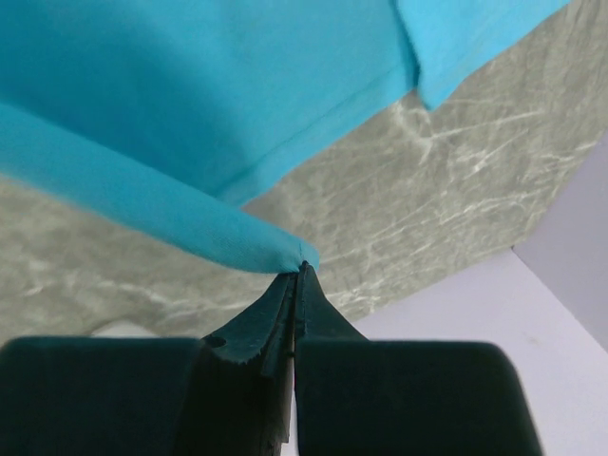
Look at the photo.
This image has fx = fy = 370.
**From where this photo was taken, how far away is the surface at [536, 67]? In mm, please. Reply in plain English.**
Somewhere near 215 millimeters.

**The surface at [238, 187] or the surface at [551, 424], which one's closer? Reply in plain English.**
The surface at [238, 187] is closest.

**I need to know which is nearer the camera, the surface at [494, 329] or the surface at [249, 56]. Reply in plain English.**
The surface at [249, 56] is the nearer one.

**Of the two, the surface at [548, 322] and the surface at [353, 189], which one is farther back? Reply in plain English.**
Probably the surface at [548, 322].

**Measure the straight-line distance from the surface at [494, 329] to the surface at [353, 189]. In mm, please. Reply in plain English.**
About 323 millimeters, straight-line.

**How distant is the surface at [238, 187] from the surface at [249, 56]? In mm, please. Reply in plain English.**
It's about 66 millimeters.

